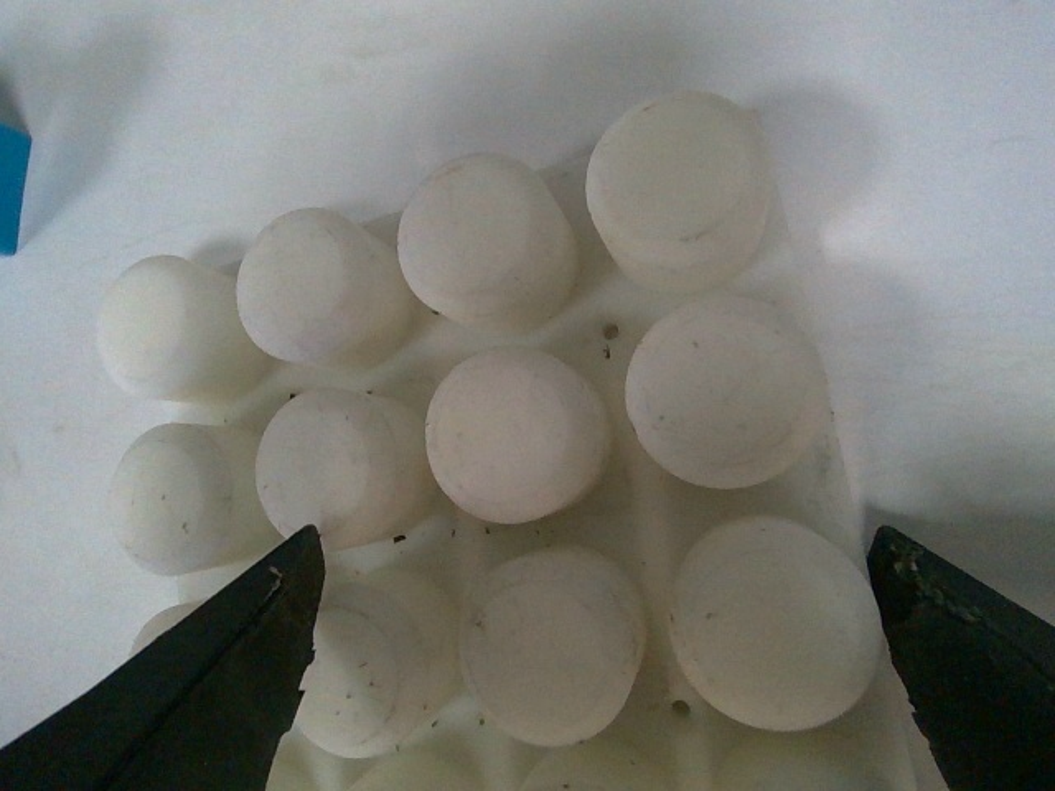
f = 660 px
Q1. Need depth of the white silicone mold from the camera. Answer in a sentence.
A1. The depth at the white silicone mold is 106 mm.

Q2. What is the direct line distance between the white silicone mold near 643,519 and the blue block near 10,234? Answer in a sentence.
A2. The distance separating the white silicone mold near 643,519 and the blue block near 10,234 is roughly 176 mm.

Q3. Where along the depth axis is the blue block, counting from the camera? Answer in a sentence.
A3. In this image, the depth of the blue block is roughly 168 mm.

